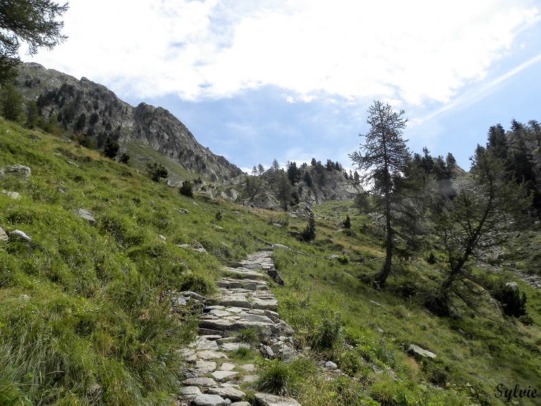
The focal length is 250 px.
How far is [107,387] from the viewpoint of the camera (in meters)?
3.04

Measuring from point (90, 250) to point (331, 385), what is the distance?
685 cm

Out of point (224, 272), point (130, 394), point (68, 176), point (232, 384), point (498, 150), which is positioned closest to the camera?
point (130, 394)

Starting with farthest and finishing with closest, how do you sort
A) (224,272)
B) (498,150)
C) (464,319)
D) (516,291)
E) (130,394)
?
1. (498,150)
2. (516,291)
3. (464,319)
4. (224,272)
5. (130,394)

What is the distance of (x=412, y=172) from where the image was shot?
2042cm

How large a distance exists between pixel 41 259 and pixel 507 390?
15.8 m

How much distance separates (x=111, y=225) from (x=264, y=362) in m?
7.79

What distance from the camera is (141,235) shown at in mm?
9617

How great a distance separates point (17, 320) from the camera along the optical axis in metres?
3.20

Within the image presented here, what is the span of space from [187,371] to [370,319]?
10480 mm

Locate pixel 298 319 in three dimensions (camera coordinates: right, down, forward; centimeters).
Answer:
(90, 373, 799)

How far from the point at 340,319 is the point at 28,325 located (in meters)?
8.81

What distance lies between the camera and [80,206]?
9812 millimetres

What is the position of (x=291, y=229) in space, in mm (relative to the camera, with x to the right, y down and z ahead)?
(2754, 3566, 33375)

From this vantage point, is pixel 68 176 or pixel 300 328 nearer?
pixel 300 328

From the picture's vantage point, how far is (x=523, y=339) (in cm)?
1515

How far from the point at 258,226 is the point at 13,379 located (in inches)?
1033

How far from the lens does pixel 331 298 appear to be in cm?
1290

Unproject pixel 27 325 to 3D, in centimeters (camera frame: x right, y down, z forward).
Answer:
(-307, 154, 315)

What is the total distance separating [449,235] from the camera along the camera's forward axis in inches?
818

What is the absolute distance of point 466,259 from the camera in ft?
62.7

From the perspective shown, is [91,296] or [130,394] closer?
[130,394]

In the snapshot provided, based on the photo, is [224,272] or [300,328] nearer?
[300,328]
